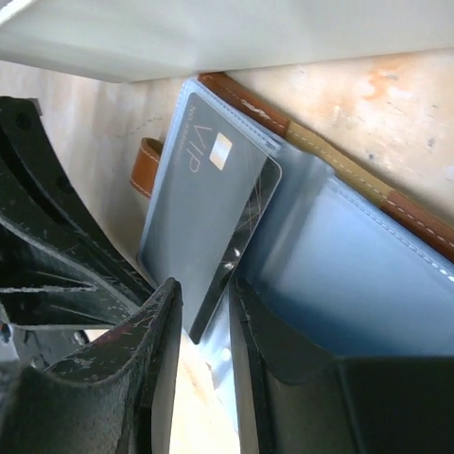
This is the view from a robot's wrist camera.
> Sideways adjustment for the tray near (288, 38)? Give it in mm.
24 millimeters to the right or so.
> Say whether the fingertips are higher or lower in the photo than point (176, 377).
In the photo, the fingertips appear higher than point (176, 377).
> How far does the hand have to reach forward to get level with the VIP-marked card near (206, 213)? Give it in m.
That'd be 0.023 meters.
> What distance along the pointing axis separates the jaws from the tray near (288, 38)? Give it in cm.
Estimated 3.2 centimeters.
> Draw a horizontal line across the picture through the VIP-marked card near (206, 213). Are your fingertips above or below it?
The fingertips appear below the VIP-marked card near (206, 213) in the picture.
